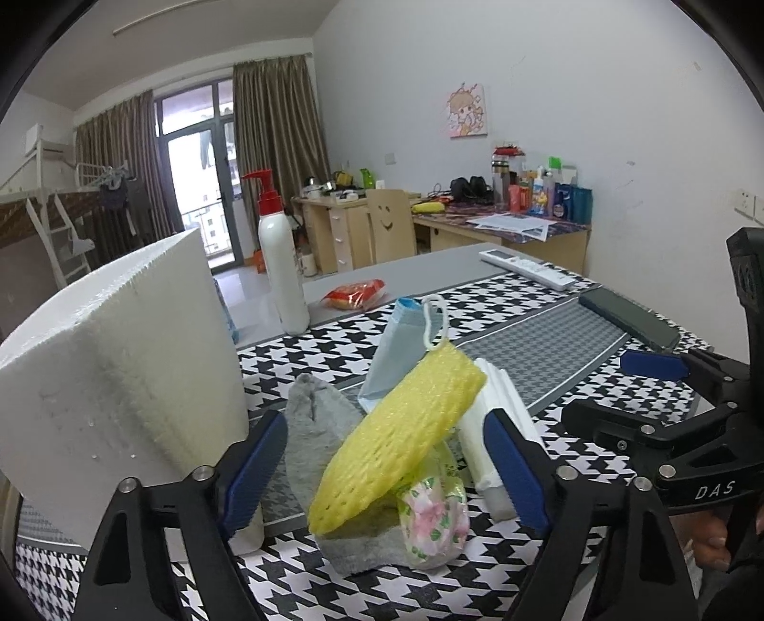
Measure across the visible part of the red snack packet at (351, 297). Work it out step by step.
Actual span: about 8.9 cm
Opposite edges: (322, 303), (384, 291)
Span in pixels = sqrt((384 - 322)^2 + (303 - 291)^2) = 63 px
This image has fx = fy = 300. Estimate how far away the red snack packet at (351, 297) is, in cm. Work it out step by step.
Depth = focal length * actual span / span in pixels = 300 * 8.9 / 63 = 42.4 cm
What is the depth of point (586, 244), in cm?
94.5
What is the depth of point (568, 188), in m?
0.88
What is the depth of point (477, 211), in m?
1.02
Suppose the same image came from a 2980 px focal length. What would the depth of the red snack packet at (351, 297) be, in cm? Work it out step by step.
Depth = focal length * actual span / span in pixels = 2980 * 8.9 / 63 = 421.0 cm
